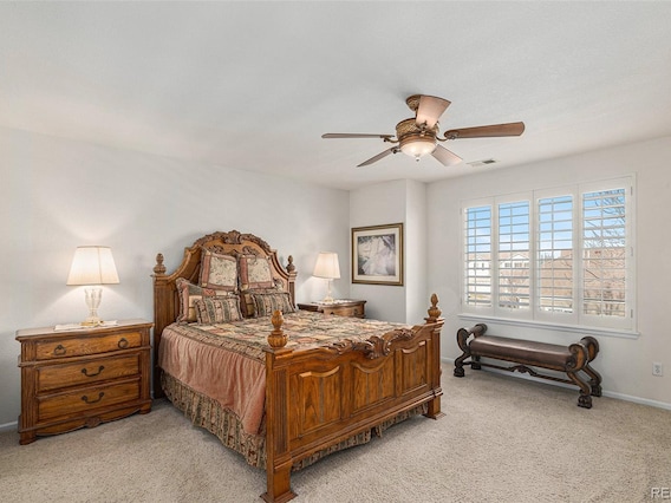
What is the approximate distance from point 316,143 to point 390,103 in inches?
45.7

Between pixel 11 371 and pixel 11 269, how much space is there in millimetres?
889

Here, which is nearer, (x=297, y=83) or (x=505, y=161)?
(x=297, y=83)

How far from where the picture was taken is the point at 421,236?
5.57m

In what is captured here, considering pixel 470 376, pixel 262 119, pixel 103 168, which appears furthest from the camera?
pixel 470 376

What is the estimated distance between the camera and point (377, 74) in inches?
93.9

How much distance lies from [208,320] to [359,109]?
8.40ft

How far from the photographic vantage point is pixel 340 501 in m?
2.27

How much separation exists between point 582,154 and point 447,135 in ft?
8.33

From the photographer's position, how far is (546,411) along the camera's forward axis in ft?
11.6

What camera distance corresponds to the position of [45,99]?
286 cm

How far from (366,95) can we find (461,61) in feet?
2.25

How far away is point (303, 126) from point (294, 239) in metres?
2.35

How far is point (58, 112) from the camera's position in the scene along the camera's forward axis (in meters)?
3.10

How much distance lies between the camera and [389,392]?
310cm

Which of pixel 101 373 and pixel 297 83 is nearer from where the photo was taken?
pixel 297 83

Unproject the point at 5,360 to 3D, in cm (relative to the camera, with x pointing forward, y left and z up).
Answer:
(341, 286, -95)

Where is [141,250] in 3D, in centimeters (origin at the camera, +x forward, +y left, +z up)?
(415, 208, 1)

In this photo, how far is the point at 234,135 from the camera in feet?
11.8

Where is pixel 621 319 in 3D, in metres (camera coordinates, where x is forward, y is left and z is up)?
(3.82, -2.97, -0.70)

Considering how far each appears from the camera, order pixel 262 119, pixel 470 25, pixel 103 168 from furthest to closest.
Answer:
pixel 103 168, pixel 262 119, pixel 470 25

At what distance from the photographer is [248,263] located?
4.67 metres

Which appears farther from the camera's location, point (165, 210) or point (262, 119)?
point (165, 210)
